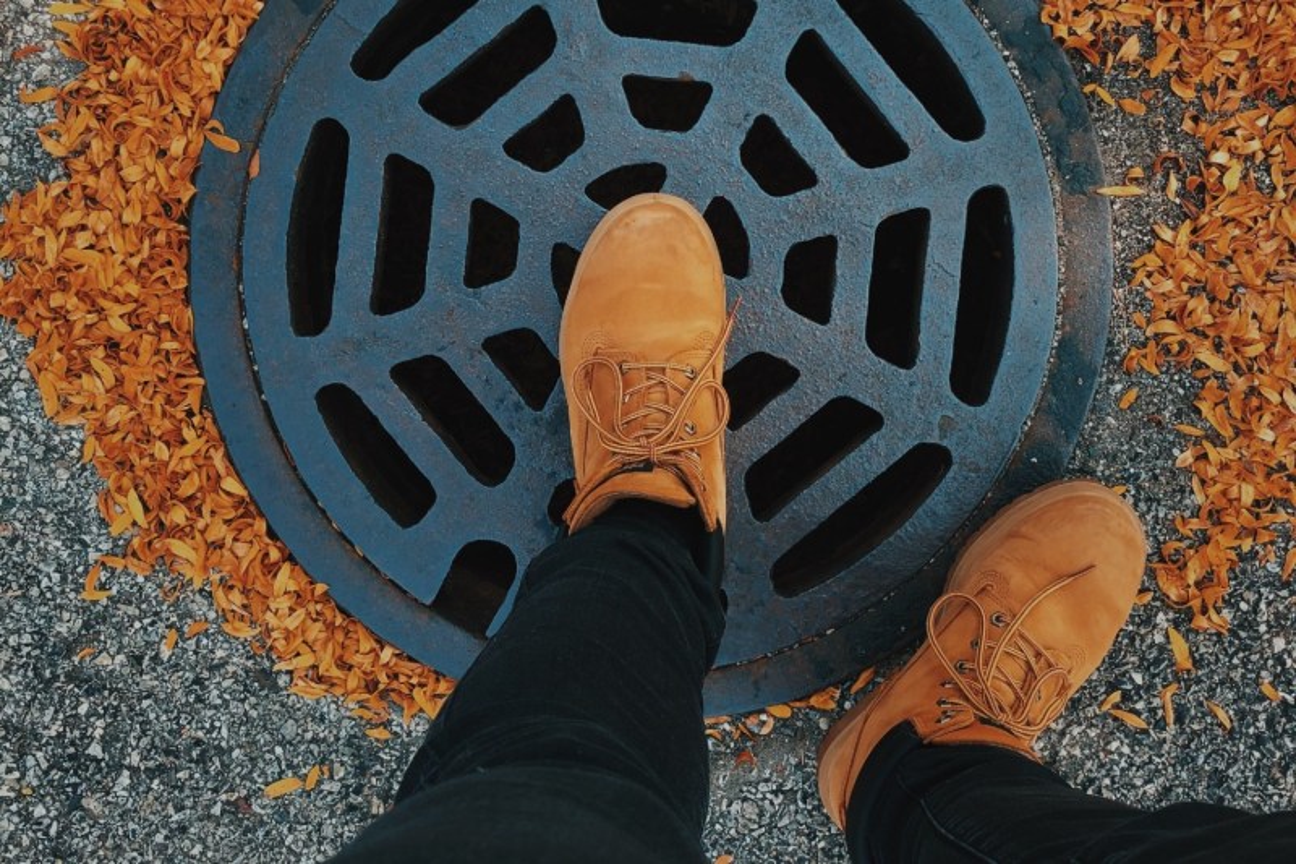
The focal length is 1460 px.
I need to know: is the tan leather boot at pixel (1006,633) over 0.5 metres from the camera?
Yes.
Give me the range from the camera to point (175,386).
1.006 metres.
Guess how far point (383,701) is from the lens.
1.024 metres.
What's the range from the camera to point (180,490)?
1.010 metres.
